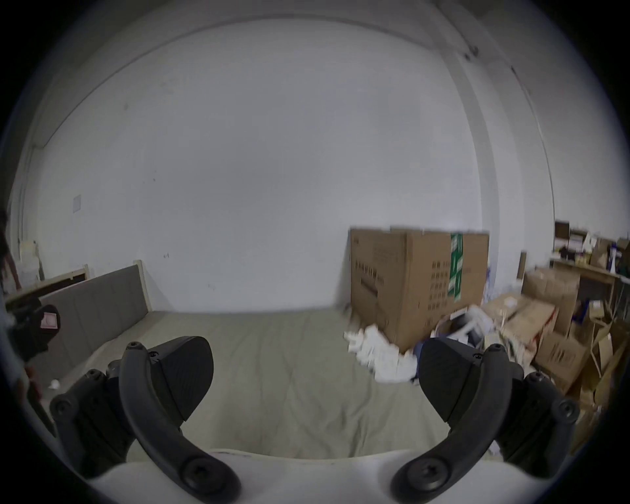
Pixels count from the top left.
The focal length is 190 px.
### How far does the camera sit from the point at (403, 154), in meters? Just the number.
1.142

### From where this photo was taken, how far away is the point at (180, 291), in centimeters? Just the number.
106.3

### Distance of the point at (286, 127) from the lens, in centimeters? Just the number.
101.4

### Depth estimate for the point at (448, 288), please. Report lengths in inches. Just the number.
24.3

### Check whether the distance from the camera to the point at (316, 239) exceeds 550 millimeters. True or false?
true

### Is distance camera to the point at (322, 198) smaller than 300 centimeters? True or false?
true

